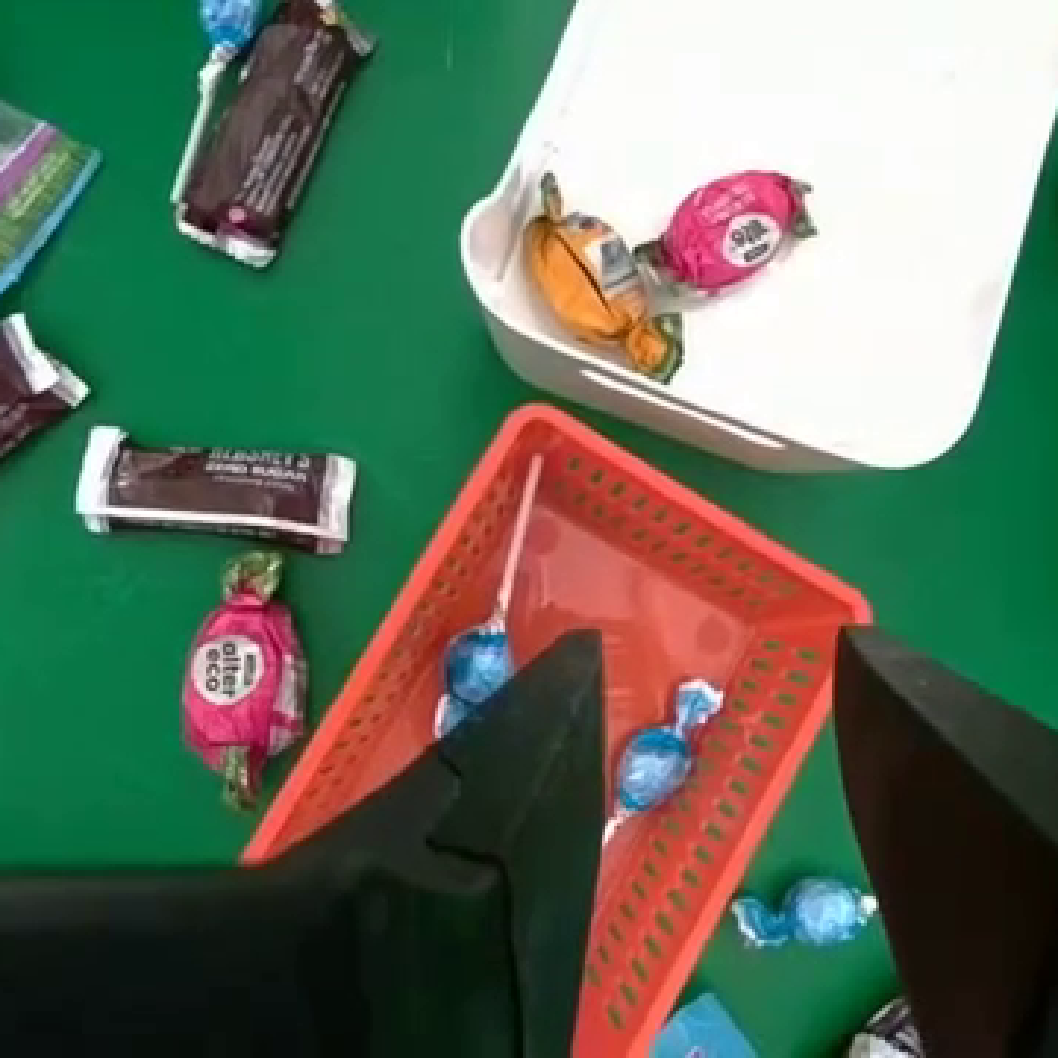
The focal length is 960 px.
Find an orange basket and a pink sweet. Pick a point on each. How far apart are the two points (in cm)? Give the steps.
Orange basket: pixel (648, 568), depth ≈ 30.7 cm
Pink sweet: pixel (245, 689), depth ≈ 27.2 cm
Difference in the image plane ≈ 12.1 cm
Depth difference = 30.7 - 27.2 = 3.5 cm
Distance = √(difference in the image plane² + depth difference²) = √(12.1² + 3.5²) = 12.6 cm
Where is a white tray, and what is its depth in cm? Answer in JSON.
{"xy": [883, 98], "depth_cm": 33.1}
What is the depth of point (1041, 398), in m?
0.337
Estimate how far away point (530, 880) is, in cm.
6.5
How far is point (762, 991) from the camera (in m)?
0.304
